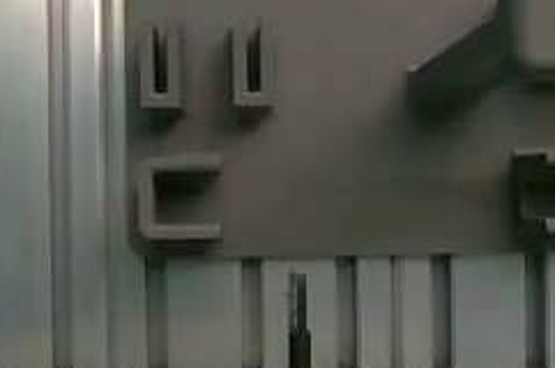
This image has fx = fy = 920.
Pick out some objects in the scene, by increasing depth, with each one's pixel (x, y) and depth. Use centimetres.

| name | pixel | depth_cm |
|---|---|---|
| black plastic part | [173, 192] | 35.6 |
| black plastic part | [162, 49] | 36.1 |
| black plastic part | [249, 49] | 36.3 |

